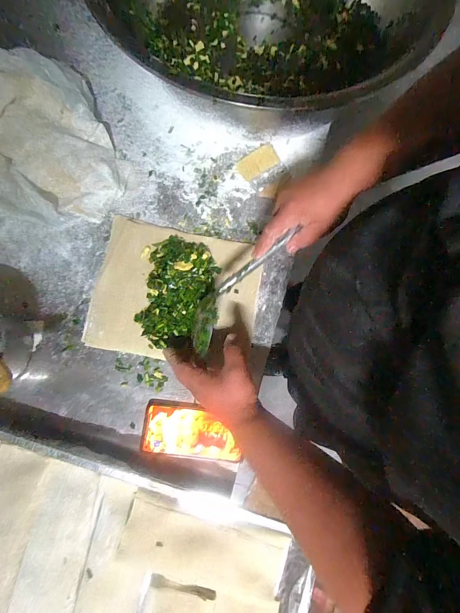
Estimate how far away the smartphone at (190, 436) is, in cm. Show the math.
Opposite edges: (140, 439), (240, 453)
Physical size parallel to the image plane ≈ 15.8 cm
Size in the image = √((240 - 140)² + (453 - 439)²) = 101 px
Focal length ≈ 300 px
Distance from the camera = focal length × physical size / size in the image = 300 × 15.8 / 101 = 46.9 cm
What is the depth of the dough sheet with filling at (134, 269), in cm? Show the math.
Opposite edges: (94, 284), (255, 319)
Physical size parallel to the image plane ≈ 27.6 cm
Size in the image = √((255 - 94)² + (319 - 284)²) = 165 px
Distance from the camera = focal length × physical size / size in the image = 300 × 27.6 / 165 = 50.2 cm
